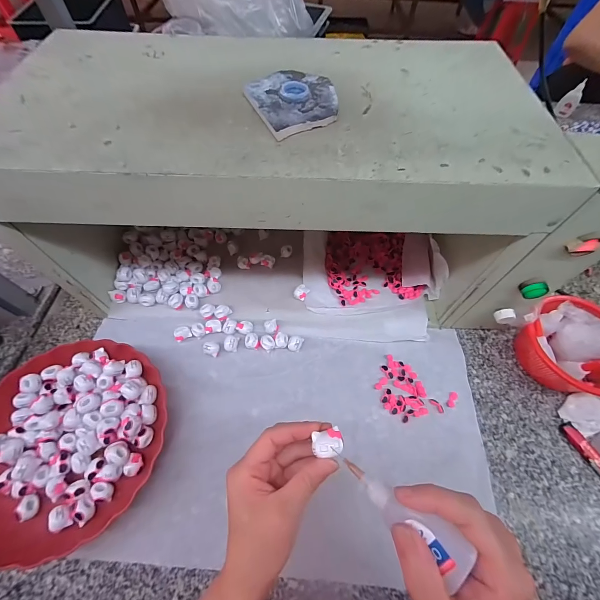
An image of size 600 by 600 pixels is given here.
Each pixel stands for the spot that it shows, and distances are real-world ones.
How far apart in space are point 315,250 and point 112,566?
0.503 meters

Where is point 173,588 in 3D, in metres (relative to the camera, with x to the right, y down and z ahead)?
(-0.141, 0.322, 0.323)

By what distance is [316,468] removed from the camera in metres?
0.228

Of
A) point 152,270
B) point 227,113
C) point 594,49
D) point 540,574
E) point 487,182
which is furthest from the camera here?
point 594,49

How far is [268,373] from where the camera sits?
449mm

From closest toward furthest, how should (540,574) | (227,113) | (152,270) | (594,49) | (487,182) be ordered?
(487,182) < (227,113) < (540,574) < (152,270) < (594,49)

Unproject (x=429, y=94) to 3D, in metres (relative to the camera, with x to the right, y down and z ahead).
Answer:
(0.141, -0.224, 0.315)

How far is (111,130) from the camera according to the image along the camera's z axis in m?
0.269

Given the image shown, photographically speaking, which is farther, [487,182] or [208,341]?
[208,341]

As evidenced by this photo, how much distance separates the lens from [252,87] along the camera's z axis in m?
0.299

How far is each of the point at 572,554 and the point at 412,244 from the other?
45.5cm

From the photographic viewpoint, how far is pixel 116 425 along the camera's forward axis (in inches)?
14.78

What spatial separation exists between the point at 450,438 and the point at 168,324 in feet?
1.512

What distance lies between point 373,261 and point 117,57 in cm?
46.0

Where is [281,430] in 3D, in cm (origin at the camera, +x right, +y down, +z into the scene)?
(-1.6, 11.1, 24.5)

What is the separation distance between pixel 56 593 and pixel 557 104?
1433mm

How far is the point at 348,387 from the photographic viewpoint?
43.8cm

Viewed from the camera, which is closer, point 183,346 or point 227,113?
point 227,113

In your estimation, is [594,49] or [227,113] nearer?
[227,113]

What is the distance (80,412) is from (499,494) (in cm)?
55.2

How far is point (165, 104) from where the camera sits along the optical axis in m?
0.293

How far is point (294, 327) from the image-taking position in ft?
1.564

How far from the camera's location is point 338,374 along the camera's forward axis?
1.468 ft
